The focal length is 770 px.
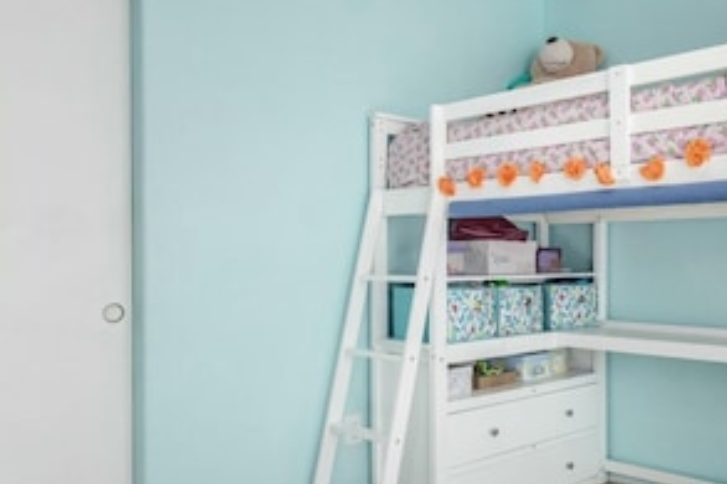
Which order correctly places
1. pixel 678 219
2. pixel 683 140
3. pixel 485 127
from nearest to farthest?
pixel 683 140 → pixel 485 127 → pixel 678 219

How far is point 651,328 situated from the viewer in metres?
3.20

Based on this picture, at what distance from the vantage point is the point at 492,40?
3673 mm

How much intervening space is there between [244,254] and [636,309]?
1.76 metres

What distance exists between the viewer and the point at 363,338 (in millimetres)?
3207

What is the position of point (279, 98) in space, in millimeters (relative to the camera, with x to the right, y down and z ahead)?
(-286, -523, 2958)

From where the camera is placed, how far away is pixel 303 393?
301 centimetres

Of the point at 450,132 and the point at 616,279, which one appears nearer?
the point at 450,132

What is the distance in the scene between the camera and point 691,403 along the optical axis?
124 inches

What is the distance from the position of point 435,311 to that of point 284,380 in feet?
2.07

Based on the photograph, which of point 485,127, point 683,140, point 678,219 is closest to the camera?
point 683,140

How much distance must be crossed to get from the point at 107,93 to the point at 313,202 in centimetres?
78

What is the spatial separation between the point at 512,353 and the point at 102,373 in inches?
57.9

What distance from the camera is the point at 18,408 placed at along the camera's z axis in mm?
2543

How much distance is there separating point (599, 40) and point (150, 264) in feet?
7.49

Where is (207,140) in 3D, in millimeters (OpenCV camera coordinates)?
(-507, -341, 2792)

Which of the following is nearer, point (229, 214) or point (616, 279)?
point (229, 214)

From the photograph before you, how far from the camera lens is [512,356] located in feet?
10.7

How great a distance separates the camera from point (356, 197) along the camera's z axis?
315 centimetres

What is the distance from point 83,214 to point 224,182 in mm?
451

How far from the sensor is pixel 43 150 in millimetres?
2588

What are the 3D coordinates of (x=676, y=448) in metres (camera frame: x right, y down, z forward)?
(1.39, 0.92, 3.19)

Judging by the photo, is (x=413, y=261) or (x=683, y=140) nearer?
(x=683, y=140)
